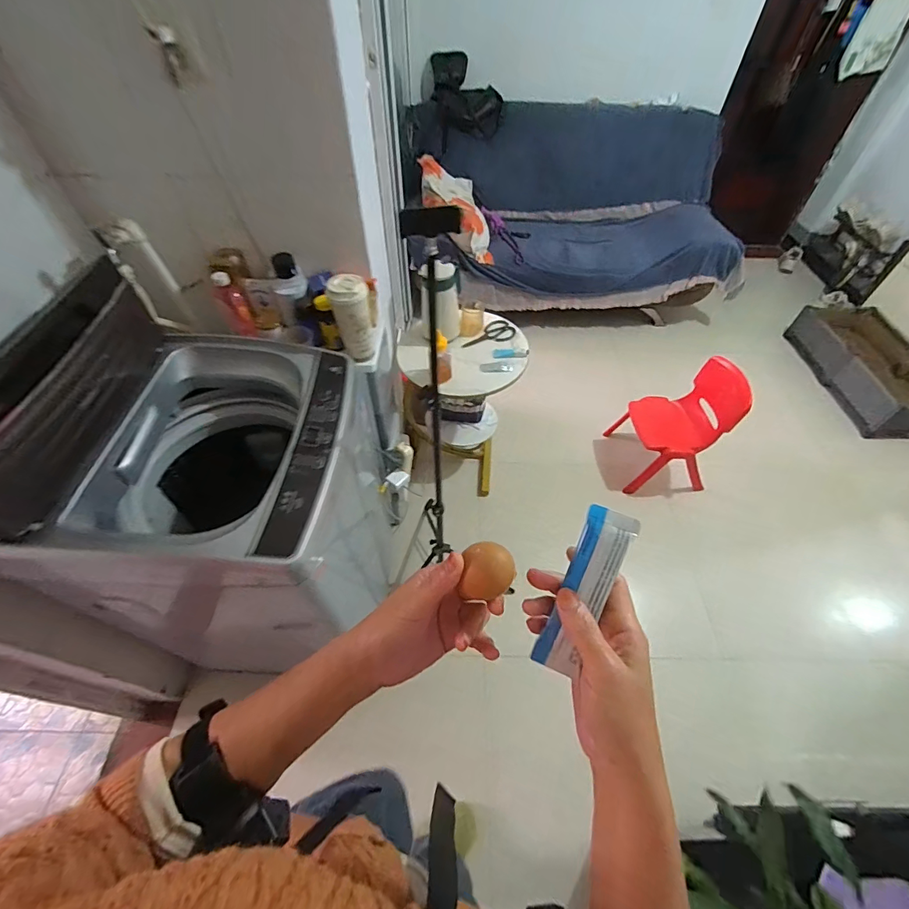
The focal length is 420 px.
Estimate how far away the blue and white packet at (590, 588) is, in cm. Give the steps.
Edge pixels: (616, 512), (549, 669)
Real size ≈ 13.0 cm
Size in pixels = √((616 - 549)² + (669 - 512)²) = 171 px
Depth = focal length × real size / size in pixels = 420 × 13.0 / 171 = 31.9 cm
